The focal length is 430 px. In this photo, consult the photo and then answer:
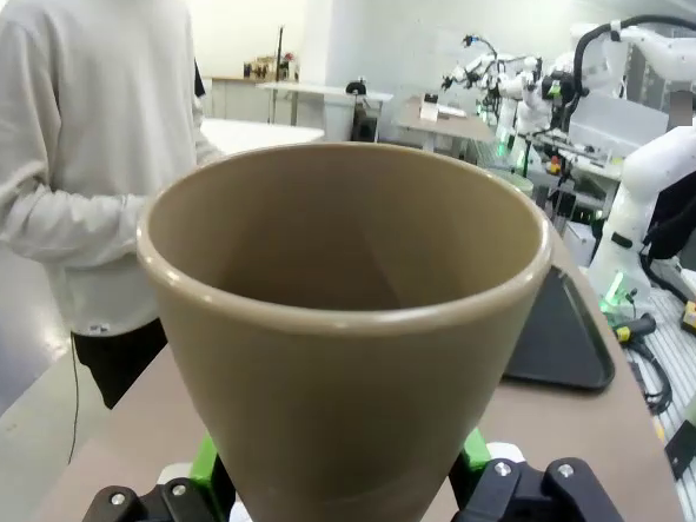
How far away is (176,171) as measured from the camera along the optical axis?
2.058ft

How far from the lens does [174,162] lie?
62.2 cm

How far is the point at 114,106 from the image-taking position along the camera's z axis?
1.616 feet

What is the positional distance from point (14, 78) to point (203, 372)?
1.785ft

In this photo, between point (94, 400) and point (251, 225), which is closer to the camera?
point (251, 225)

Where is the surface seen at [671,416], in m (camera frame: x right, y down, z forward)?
(0.609, 0.284, 0.595)

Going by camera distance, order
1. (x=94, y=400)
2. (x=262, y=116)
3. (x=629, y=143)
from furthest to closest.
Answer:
1. (x=262, y=116)
2. (x=629, y=143)
3. (x=94, y=400)

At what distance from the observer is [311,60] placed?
12.613 feet

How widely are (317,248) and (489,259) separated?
47mm

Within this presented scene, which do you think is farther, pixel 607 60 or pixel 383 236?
pixel 607 60

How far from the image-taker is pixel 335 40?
12.494 ft

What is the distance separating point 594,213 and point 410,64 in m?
3.169

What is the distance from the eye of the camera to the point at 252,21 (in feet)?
13.440

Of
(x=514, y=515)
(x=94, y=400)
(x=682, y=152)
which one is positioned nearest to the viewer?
(x=514, y=515)

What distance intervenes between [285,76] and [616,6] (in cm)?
392.8

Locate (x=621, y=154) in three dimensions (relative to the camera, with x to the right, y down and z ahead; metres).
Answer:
(1.610, -0.637, 2.110)

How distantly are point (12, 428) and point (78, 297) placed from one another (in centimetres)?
119.5

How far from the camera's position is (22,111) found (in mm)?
391

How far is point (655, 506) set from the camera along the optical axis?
295mm

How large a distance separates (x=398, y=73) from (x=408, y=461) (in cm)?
533.9

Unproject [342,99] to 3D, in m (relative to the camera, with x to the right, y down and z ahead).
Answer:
(-0.056, -1.604, 4.045)

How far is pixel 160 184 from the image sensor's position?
1.938 ft

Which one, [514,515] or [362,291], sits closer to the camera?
[514,515]
